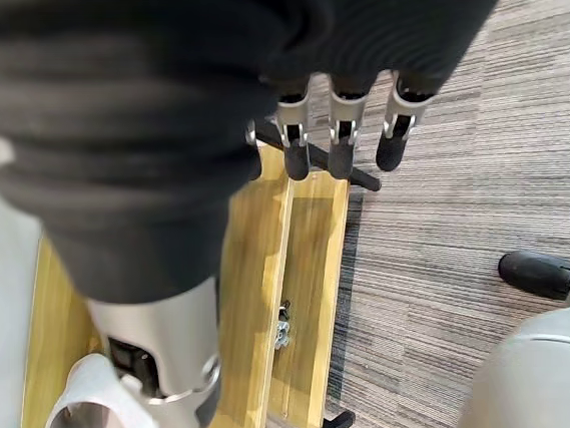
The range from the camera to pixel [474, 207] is 0.570 m.
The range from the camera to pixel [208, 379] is 0.063 m.
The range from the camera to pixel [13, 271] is 0.403 m.
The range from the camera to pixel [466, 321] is 0.550 m.
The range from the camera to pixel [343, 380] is 0.673 m.
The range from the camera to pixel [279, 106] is 0.133 m.
